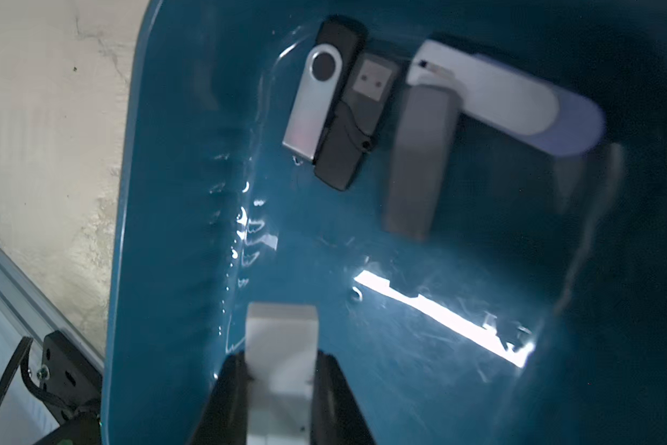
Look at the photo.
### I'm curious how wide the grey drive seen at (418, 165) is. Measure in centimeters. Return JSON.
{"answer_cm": 1.9}

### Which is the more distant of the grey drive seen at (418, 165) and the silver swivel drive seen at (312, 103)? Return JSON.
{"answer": "silver swivel drive"}

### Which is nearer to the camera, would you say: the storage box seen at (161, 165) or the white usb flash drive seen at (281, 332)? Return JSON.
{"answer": "white usb flash drive"}

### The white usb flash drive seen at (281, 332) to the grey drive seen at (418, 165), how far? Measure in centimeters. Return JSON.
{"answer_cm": 8.0}

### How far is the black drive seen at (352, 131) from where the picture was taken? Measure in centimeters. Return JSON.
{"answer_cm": 14.9}

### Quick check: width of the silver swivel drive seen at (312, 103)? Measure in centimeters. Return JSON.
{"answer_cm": 1.8}

